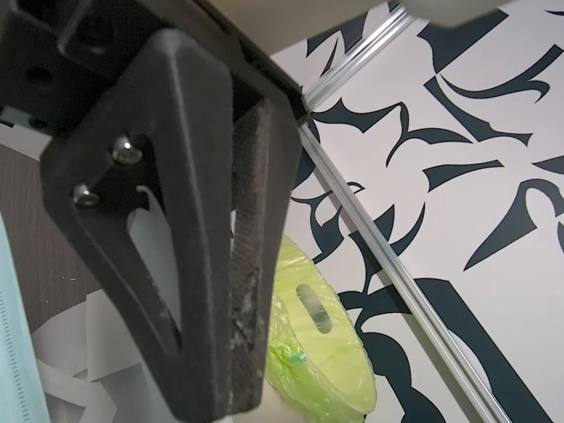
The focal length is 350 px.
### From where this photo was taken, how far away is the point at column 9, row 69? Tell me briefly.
The point at column 9, row 69 sits 8.0 centimeters from the camera.

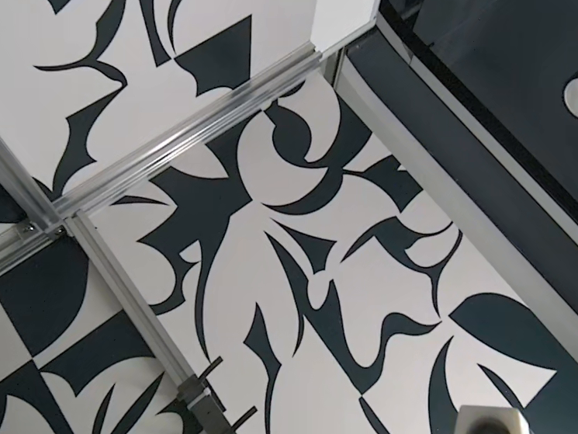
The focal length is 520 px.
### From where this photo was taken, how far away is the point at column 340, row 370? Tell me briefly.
The point at column 340, row 370 sits 76.6 centimeters from the camera.

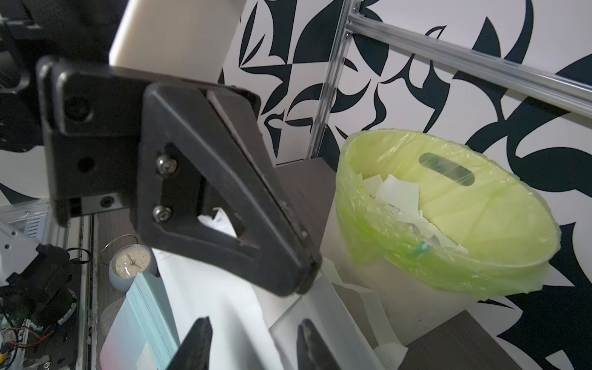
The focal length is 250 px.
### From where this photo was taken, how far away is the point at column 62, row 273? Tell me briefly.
The point at column 62, row 273 sits 35.8 centimeters from the camera.

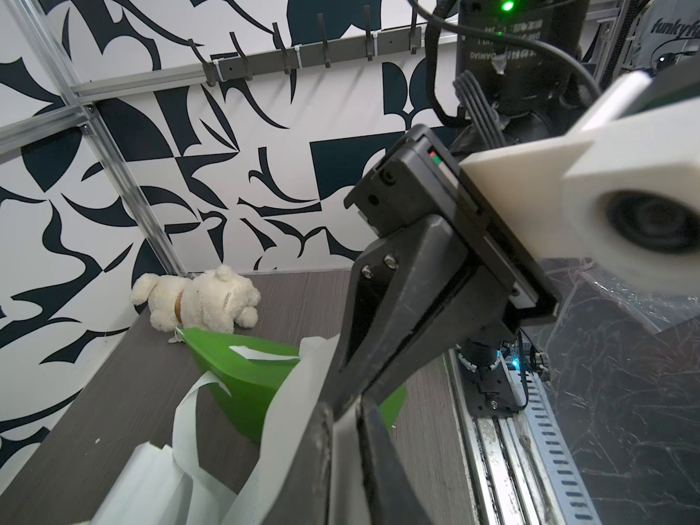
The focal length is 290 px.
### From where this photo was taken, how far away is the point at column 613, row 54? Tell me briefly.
The point at column 613, row 54 sits 50.2 centimeters from the camera.

